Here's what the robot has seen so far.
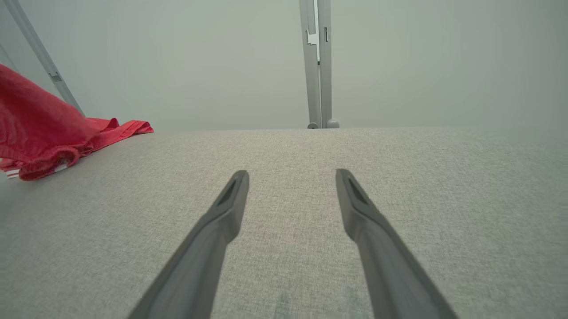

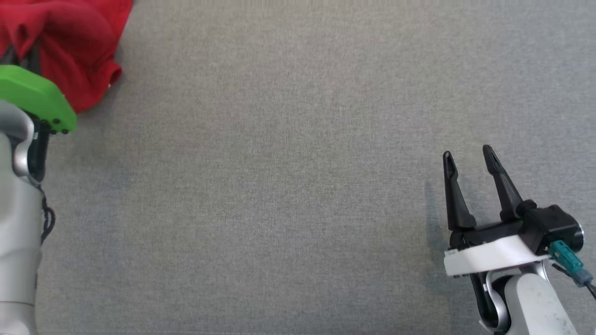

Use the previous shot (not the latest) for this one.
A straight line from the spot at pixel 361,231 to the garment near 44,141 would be 495mm long.
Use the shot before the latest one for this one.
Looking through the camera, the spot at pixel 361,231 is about 79mm away.
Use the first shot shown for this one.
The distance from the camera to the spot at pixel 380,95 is 633mm.
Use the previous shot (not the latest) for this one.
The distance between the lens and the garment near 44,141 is 336mm.
